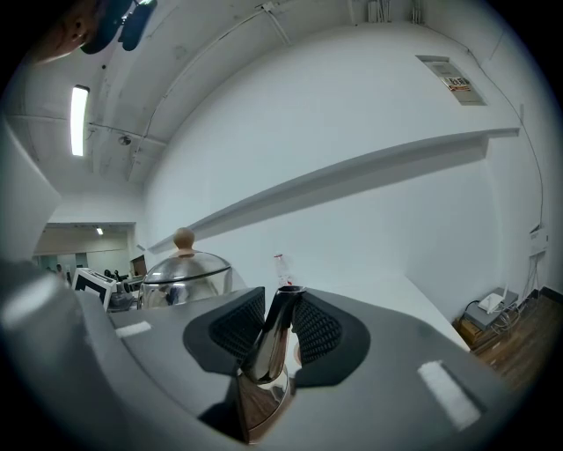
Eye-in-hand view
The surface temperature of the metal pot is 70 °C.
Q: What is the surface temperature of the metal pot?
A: The surface temperature of the metal pot is 70 °C.
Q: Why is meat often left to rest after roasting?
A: Resting helps the meat keep more of its juices when it is cut.
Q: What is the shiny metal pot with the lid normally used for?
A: It is normally used for cooking or heating food or liquids.
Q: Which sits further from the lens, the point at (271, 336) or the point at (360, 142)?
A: the point at (360, 142)
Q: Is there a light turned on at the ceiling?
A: Yes, there is.
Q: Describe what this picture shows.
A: A gripper with black ridged fingers holds a shiny metal object in a white-walled room, with a lidded metal pot to the left and a device with cables on the right.
